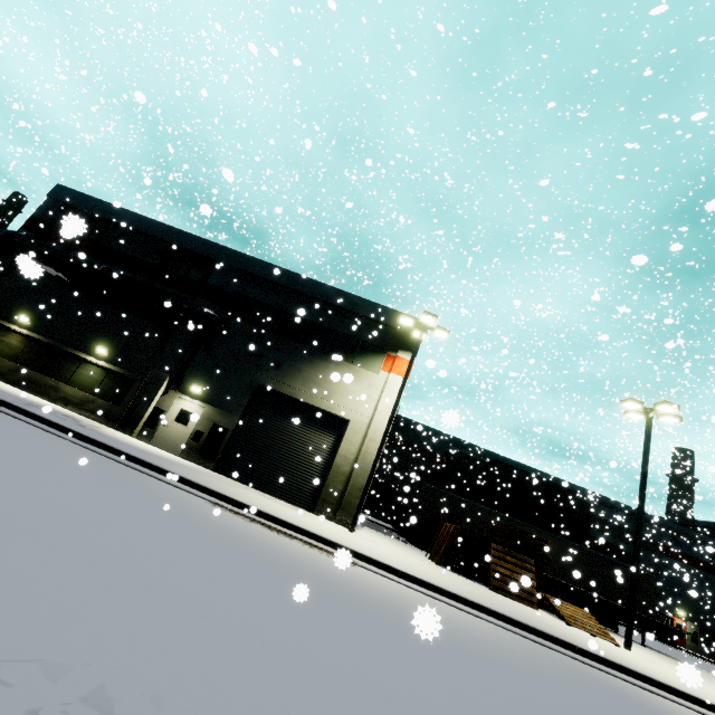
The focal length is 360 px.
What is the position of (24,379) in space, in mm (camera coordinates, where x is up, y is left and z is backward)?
(-1053, 16120, -17281)

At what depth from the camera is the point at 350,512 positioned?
16.0 meters

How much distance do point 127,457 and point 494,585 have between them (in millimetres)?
14955

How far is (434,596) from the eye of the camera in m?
9.34

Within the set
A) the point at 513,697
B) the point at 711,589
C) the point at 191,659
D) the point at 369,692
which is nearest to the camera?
the point at 191,659

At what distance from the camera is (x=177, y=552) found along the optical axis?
197 inches

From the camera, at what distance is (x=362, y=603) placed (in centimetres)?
623

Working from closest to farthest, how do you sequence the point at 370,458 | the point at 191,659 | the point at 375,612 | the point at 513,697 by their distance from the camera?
the point at 191,659 < the point at 513,697 < the point at 375,612 < the point at 370,458

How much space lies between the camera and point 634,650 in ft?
46.0

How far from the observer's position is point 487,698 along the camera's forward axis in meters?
4.42

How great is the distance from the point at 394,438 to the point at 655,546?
2892 centimetres

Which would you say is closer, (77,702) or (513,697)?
(77,702)

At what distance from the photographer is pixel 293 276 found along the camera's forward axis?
19812 millimetres

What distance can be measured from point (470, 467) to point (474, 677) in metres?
26.5

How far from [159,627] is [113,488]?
16.2ft

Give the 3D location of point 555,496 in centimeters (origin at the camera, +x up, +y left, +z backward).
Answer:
(-1072, -1529, -2756)

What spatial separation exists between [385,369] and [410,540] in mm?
13104

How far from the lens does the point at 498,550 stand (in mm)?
15344

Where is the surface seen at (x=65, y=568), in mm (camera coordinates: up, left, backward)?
(-1996, 2769, -3389)

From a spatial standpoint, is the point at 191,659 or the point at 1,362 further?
the point at 1,362

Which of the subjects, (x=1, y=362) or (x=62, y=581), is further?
(x=1, y=362)

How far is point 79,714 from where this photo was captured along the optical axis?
199 centimetres

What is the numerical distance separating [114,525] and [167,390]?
13.8m
